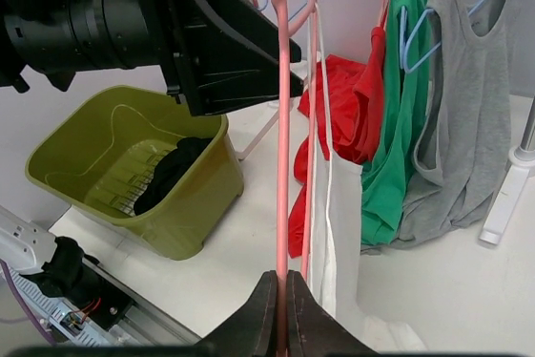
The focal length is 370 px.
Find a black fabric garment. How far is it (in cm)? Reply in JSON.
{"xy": [174, 164], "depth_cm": 70.9}
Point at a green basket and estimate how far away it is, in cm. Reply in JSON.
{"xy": [96, 162], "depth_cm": 83.6}
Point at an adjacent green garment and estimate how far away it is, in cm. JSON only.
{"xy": [386, 177], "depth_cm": 56.8}
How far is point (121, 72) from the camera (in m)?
0.918
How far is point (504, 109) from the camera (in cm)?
55.9
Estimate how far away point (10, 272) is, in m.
0.778
